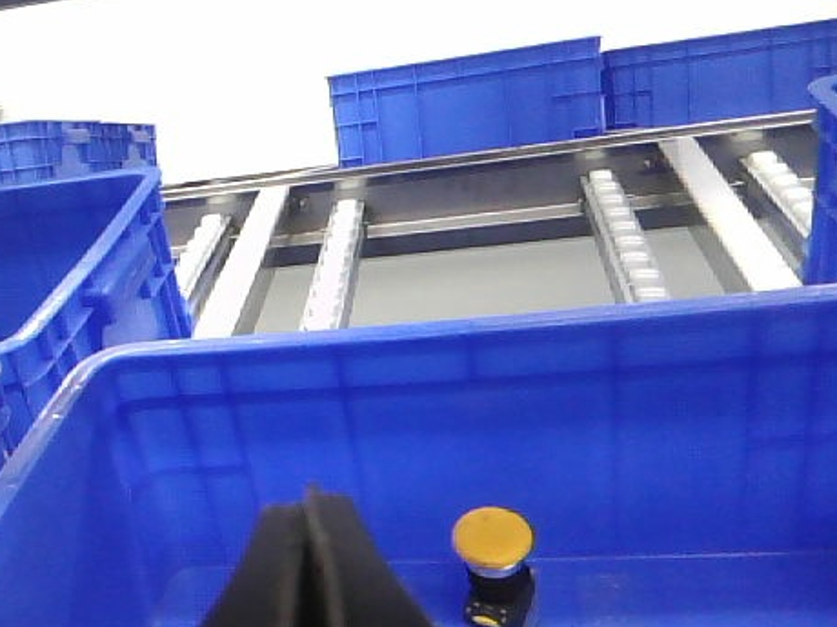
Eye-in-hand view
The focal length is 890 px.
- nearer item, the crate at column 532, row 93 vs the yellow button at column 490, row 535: yellow button
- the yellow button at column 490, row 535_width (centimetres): 3.7
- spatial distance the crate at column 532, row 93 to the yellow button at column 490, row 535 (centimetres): 113.0
